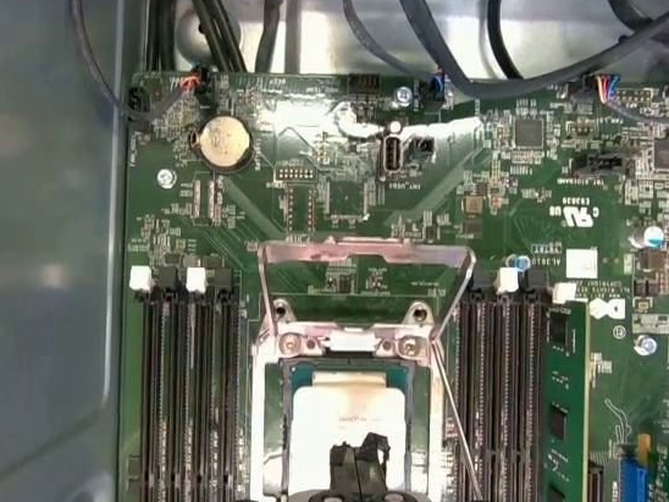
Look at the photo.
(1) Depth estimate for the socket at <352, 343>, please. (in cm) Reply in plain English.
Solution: From the lens, the socket at <352, 343> is about 18.8 centimetres away.
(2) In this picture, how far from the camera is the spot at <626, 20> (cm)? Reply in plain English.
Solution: The depth of the spot at <626, 20> is 19.2 centimetres.
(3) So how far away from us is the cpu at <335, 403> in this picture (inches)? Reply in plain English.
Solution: The depth of the cpu at <335, 403> is 7.2 inches.
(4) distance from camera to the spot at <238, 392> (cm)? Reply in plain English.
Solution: The distance between the lens and the spot at <238, 392> is 18.9 centimetres.
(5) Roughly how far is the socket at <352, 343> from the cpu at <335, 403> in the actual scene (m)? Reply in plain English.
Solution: As the crow flies, the socket at <352, 343> to the cpu at <335, 403> is 0.024 metres.
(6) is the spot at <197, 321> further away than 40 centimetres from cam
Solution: no
